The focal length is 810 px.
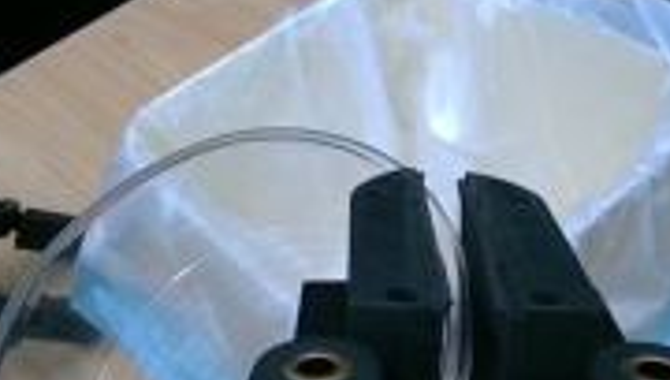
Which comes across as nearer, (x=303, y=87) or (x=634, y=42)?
(x=634, y=42)

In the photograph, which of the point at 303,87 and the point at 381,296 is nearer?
the point at 381,296

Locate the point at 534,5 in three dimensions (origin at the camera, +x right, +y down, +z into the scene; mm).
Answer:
(76, -70, 305)

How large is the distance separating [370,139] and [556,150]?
7.7 centimetres

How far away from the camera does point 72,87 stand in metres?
0.59

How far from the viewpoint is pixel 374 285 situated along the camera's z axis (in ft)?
0.27

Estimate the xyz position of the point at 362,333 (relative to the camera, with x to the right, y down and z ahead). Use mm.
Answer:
(3, 14, 78)

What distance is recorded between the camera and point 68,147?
53.7 cm

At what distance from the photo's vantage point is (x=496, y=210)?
10.1 centimetres

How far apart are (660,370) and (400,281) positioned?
0.085 ft

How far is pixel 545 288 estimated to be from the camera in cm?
7.9

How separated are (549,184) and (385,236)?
0.797ft

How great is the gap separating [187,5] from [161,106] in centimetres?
36.7

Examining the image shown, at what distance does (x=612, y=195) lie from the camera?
0.740ft

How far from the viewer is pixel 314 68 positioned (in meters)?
0.33

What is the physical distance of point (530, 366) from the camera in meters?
0.08
